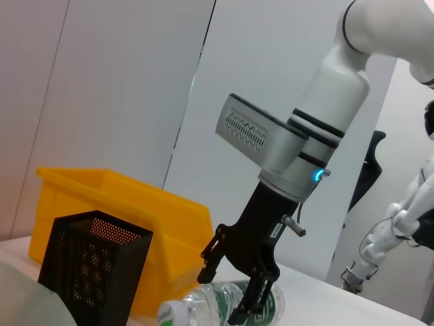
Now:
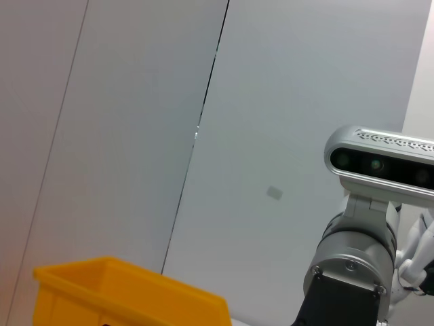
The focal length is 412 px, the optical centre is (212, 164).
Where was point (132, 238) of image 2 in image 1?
[131, 161]
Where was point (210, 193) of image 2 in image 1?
[207, 126]
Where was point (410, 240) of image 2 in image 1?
[409, 194]
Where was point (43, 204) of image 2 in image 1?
[47, 115]
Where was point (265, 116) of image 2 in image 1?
[263, 53]
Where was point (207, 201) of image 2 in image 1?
[204, 134]
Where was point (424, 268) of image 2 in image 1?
[418, 219]
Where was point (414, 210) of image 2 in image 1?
[416, 166]
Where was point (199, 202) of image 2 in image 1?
[196, 135]
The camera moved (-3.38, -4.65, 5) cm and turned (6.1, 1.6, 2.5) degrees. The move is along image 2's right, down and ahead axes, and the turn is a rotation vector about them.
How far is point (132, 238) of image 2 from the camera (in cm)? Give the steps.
Same point in image 1: (131, 161)
Lens distortion: small
With the camera's turn undone = (131, 161) rotated by (-6.1, -1.6, -2.5) degrees = (119, 209)
Disparity in y = 209 - 238 = -29 px
Pixels from centre = 209 - 164 = 45 px
Depth = (focal length * move down - pixels from centre * move ahead) / disparity = (412 * (-4.65) - 45 * 5) / (-29) = (-1915.8 - 225) / (-29) = -2140.8 / (-29) = 73.8 cm
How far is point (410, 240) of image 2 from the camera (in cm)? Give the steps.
Same point in image 1: (409, 194)
Lens distortion: small
With the camera's turn undone = (409, 194) rotated by (-6.1, -1.6, -2.5) degrees = (399, 229)
Disparity in x = 399 - 410 = -11 px
Pixels from centre = 399 - 212 = 187 px
Depth = (focal length * move right - pixels from centre * move ahead) / disparity = (412 * (-3.38) - 187 * 5) / (-11) = (-1392.56 - 935) / (-11) = -2327.56 / (-11) = 211.6 cm
